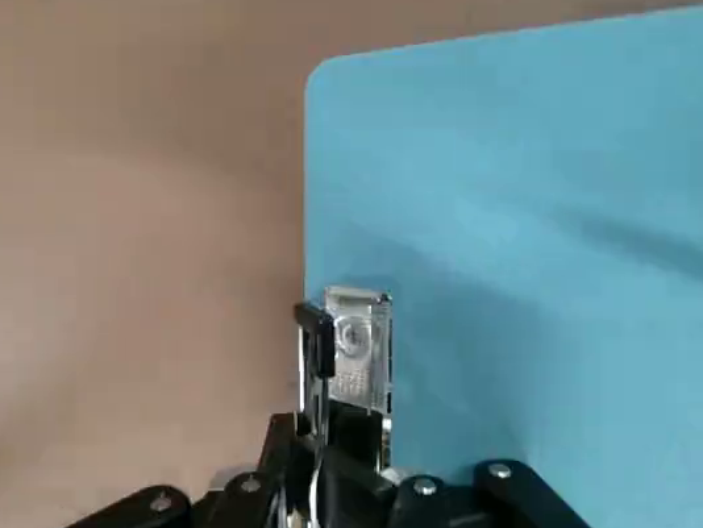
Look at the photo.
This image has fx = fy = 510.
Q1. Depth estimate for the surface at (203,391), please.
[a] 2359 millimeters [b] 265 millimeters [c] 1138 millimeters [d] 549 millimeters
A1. [b]

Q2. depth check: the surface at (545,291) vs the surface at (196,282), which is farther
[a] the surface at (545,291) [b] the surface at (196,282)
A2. [b]

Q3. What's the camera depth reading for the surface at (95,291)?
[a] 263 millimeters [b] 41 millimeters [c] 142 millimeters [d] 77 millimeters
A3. [a]

